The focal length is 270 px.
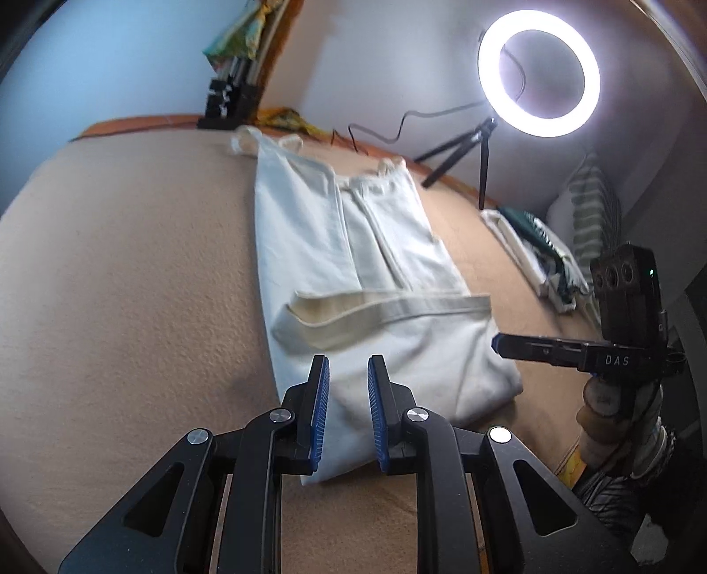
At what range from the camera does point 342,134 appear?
47.8cm

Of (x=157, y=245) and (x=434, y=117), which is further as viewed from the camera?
(x=434, y=117)

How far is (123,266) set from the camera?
0.15 metres

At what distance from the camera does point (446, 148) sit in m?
0.49

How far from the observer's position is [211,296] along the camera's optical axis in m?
0.17

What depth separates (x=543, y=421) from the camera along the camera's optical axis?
218 mm

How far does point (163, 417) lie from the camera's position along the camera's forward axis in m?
0.11

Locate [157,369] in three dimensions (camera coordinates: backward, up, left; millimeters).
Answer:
(-128, -46, 114)

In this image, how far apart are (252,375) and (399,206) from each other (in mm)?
267

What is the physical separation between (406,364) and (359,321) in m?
0.04

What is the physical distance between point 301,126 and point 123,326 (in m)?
0.42

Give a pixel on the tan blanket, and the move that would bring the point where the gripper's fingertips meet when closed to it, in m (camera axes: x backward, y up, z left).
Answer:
(133, 287), offset (-0.018, 0.039, 0.154)

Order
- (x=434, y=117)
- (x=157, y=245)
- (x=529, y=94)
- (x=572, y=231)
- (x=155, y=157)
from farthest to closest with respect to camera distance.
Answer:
(x=572, y=231), (x=434, y=117), (x=529, y=94), (x=155, y=157), (x=157, y=245)

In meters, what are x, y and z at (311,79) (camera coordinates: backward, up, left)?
(-0.364, 0.378, 0.066)

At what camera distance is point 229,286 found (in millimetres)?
183

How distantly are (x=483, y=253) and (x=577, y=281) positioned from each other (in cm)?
32.0

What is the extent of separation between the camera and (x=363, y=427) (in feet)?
0.44

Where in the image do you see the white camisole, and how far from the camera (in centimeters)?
(354, 265), 23.3 centimeters

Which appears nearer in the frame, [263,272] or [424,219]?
[263,272]
